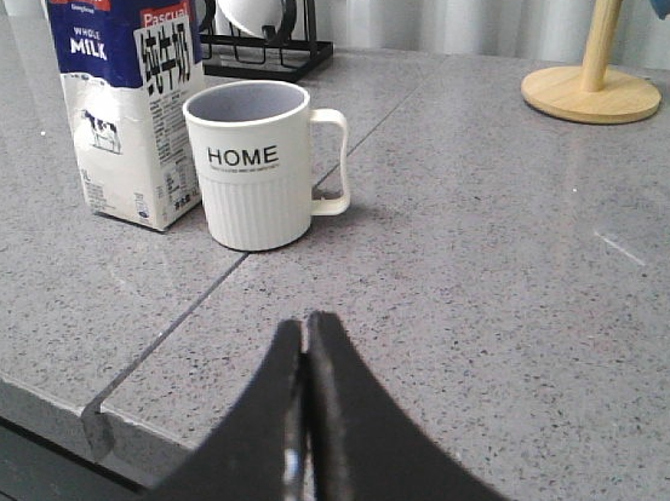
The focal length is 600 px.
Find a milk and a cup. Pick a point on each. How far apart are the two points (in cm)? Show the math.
Milk: at (124, 74), depth ≈ 37.2 cm
Cup: at (257, 163), depth ≈ 36.9 cm
Offset across the image ≈ 10.0 cm
Depth offset = 37.2 - 36.9 = 0.3 cm
Straight-line distance = sqrt(offset across the image^2 + depth offset^2) = sqrt(10.0^2 + 0.3^2) = 10.0 cm
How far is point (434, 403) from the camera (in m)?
0.29
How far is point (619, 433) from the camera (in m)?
0.27
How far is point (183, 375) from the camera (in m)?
0.31
